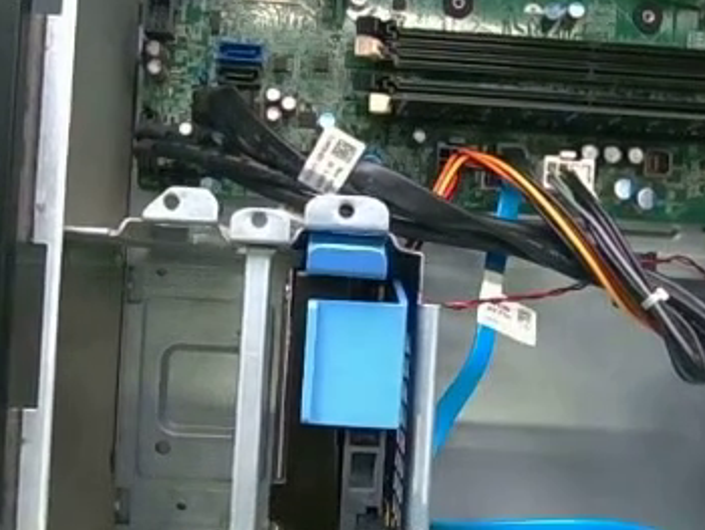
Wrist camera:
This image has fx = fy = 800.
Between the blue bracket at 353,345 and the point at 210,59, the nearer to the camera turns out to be the blue bracket at 353,345.
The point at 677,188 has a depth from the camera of 31.3 centimeters.
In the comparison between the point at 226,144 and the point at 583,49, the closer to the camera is the point at 226,144.
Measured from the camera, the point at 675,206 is 31.3 centimeters away.
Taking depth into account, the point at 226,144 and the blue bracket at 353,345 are 11.8 centimeters apart.
